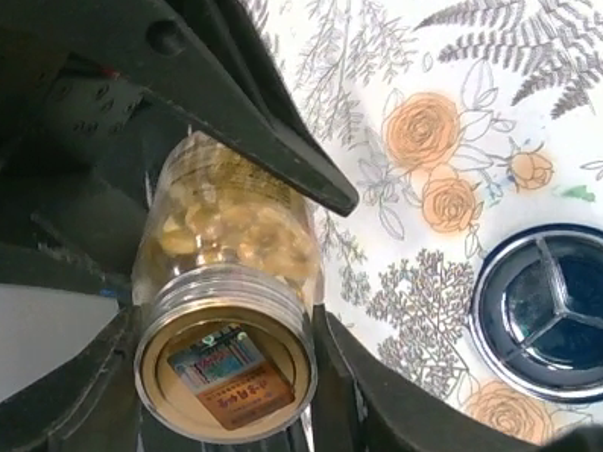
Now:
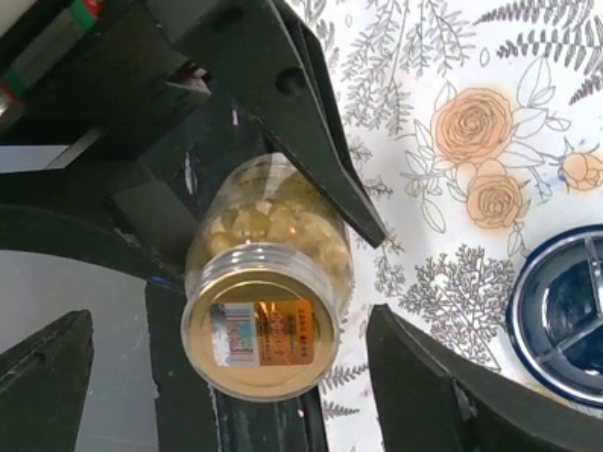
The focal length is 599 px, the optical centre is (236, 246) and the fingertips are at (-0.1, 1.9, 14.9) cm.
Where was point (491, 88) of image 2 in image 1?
[436, 92]
